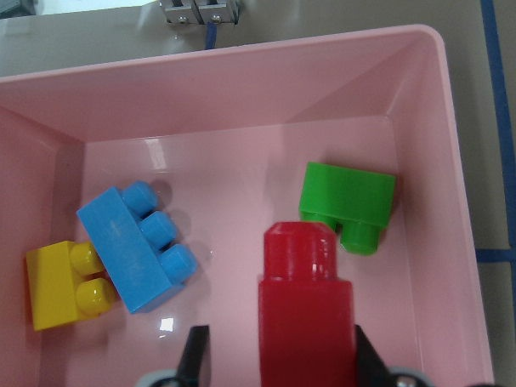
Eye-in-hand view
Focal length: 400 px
Are the jaws nearer the pink box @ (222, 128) or the light-blue block @ (129, 236)? Reply in plain English.
The light-blue block is the nearer one.

